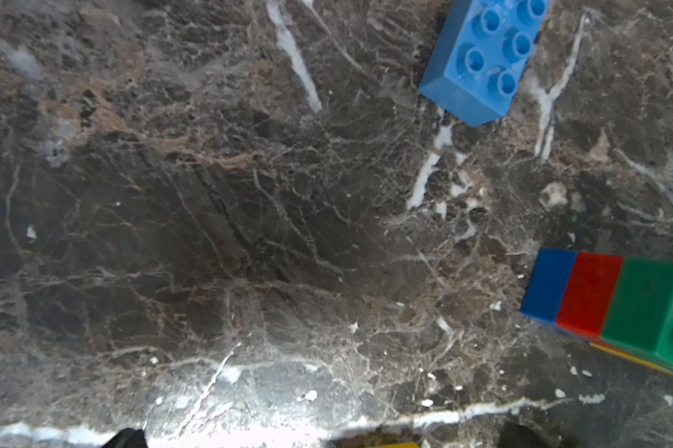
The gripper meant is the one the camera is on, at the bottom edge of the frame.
how much sideways and how much vertical for the gripper to target the long blue brick at (488, 24)
Use centimeters. Reply in plain English.
Answer:
The offset is 6.7 centimeters to the right and 9.3 centimeters up.
Is the long blue brick at (488, 24) still farther away than 4 centimeters along the line the tool tip is pointing? Return a boolean.
Answer:
true
